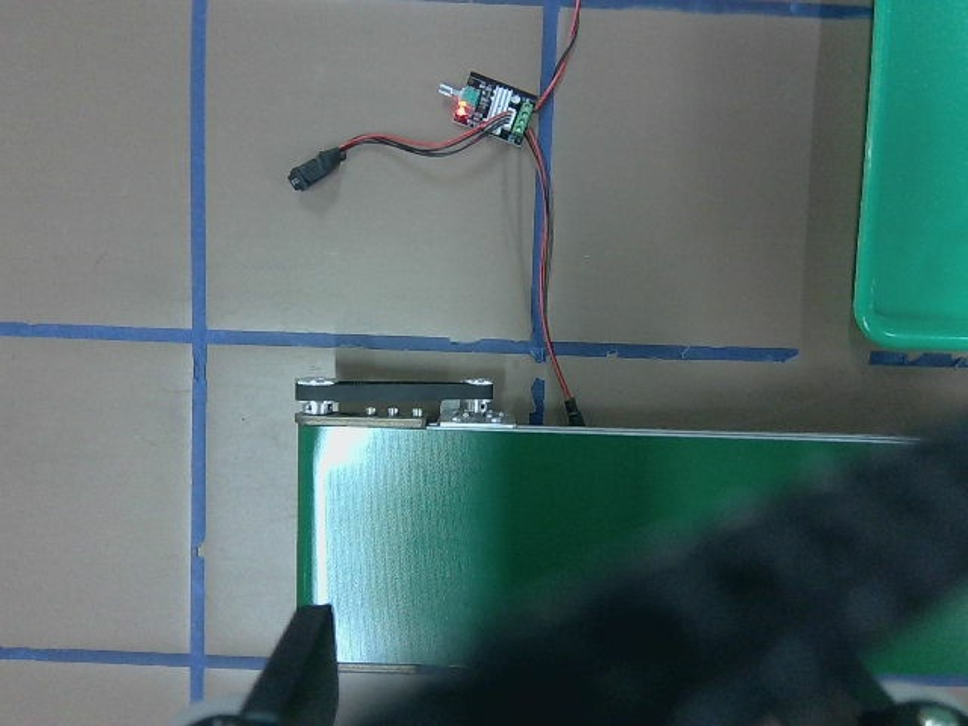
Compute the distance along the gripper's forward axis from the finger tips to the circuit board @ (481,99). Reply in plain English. The fingertips would draw level with the circuit board after a forward move of 34.3 cm.
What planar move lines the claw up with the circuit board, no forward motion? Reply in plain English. The lateral and vertical move bringing the gripper in line with the circuit board is 2.0 cm to the left and 20.2 cm up.
